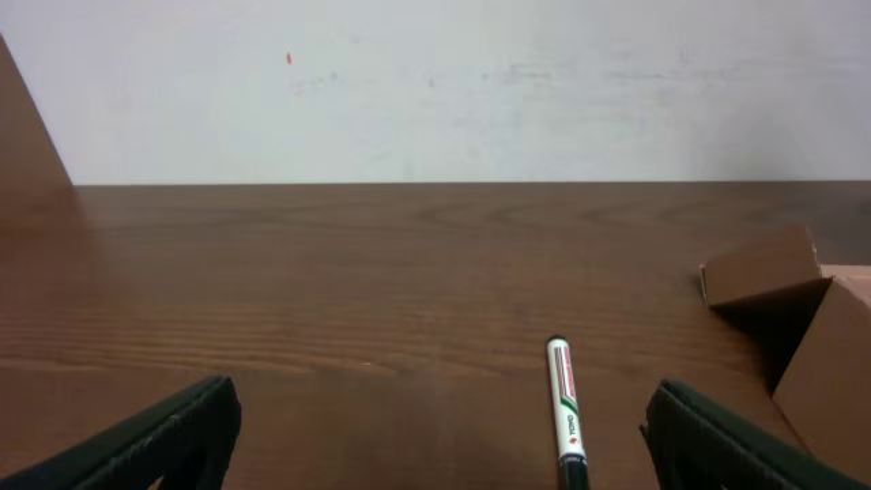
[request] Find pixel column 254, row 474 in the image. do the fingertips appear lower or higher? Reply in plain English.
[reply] The fingertips are higher in the image.
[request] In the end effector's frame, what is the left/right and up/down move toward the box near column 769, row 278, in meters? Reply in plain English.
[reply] It's 0.225 metres right and 0.078 metres down.
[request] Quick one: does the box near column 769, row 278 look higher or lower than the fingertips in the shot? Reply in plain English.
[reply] The box near column 769, row 278 is higher in the shot.
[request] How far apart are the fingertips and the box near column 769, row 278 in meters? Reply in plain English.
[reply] Distance is 0.302 metres.
